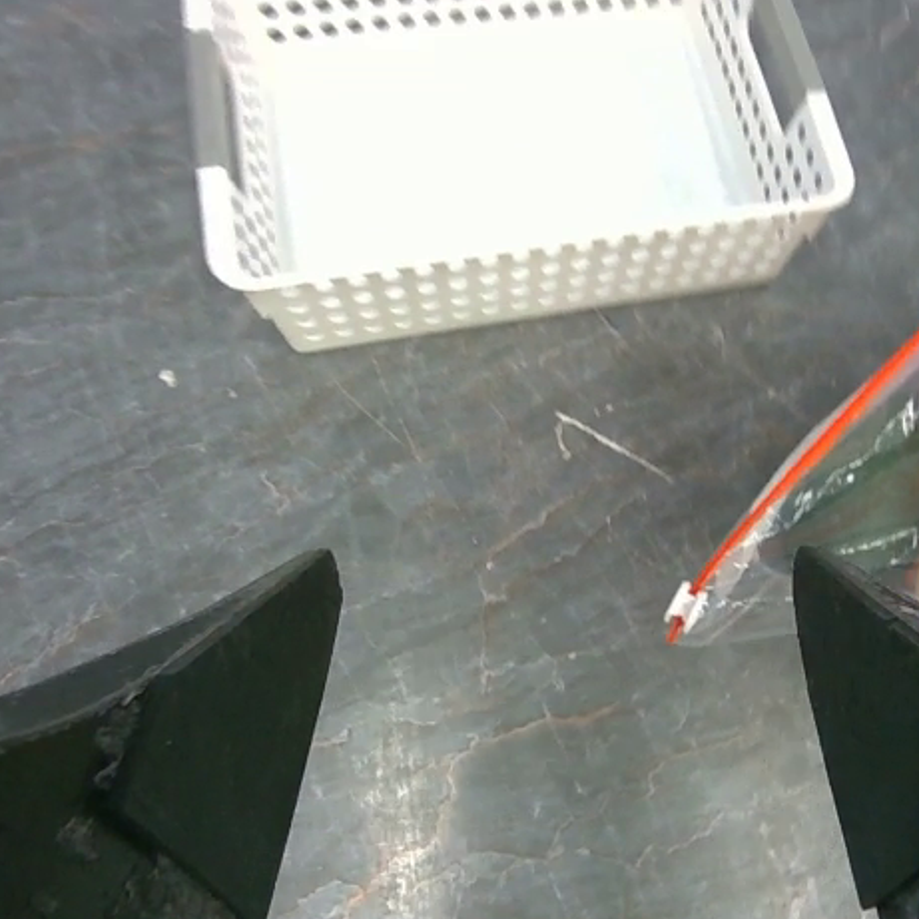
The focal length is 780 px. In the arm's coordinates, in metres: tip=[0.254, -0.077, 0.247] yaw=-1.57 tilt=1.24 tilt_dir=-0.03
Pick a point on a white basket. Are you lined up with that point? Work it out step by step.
White basket: pixel (431, 158)
Going straight down, the gripper lands at: (523, 680)
Error right in the image ≈ -0.057 m
Error up in the image ≈ 0.288 m
Image right, in the arm's axes = (cos(yaw), sin(yaw)) = (cos(-1.57), sin(-1.57)) = (0.001, -1.000)
Image up, in the arm's axes = (-sin(yaw), cos(yaw)) = (1.000, 0.001)
Move = error right · image right + error up · image up = -0.057 · (0.001, -1.000) + 0.288 · (1.000, 0.001) = (0.288, 0.057) m
New position = tip + move = (0.254, -0.077) + (0.288, 0.057) = (0.542, -0.020) m
Length of the move = √(0.288² + 0.057²) = 0.294 m
Lined up (within 0.02 m)? 0.294 ≥ 0.02, so no
